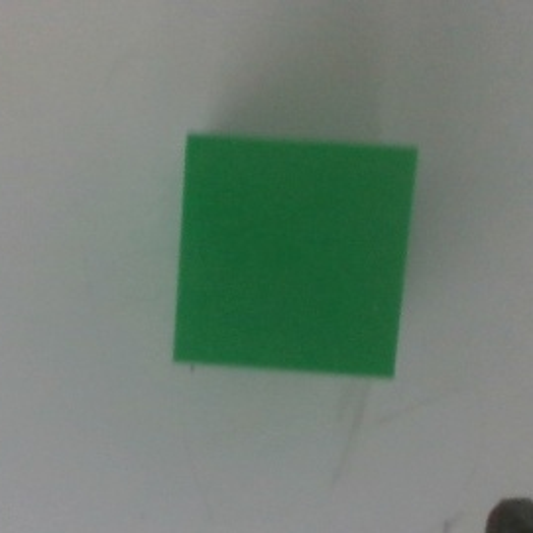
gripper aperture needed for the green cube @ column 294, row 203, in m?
0.049 m.
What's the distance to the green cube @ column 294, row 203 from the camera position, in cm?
19.5 cm.
